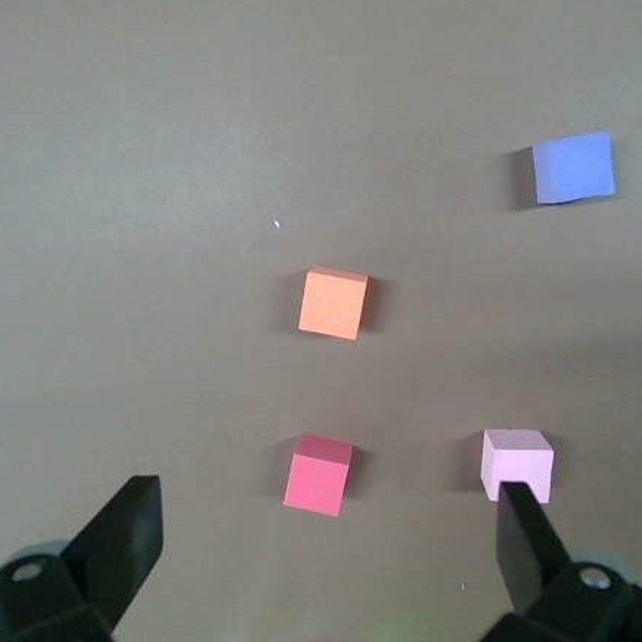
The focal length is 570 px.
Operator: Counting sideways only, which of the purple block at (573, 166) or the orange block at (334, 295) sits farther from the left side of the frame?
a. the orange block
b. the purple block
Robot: b. the purple block
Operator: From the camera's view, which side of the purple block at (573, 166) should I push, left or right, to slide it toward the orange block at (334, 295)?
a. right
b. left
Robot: a. right
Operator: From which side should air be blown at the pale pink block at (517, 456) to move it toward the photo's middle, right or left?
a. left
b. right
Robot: b. right
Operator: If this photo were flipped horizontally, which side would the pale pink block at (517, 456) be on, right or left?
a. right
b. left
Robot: b. left
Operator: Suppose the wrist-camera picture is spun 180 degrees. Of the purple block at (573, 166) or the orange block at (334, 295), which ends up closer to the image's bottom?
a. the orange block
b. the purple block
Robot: b. the purple block
